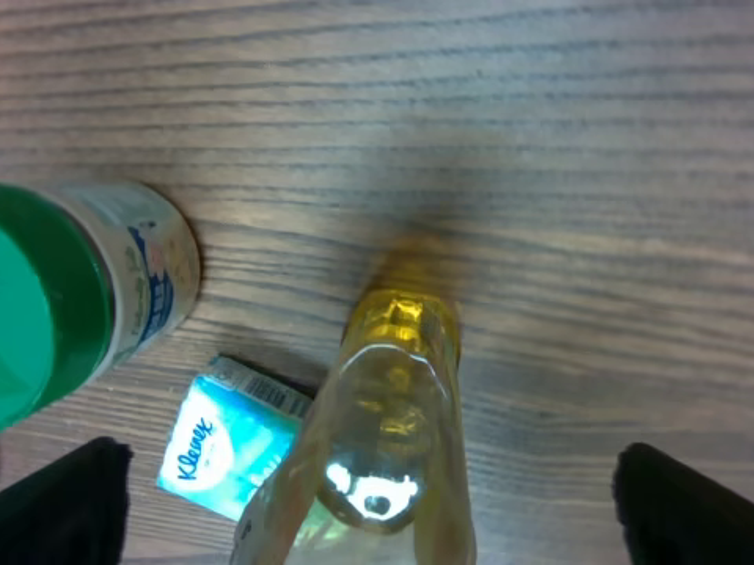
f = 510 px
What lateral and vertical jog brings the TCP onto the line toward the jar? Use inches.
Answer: 3.3 inches to the left; 0.8 inches up
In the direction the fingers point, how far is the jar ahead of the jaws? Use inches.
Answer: 1.7 inches
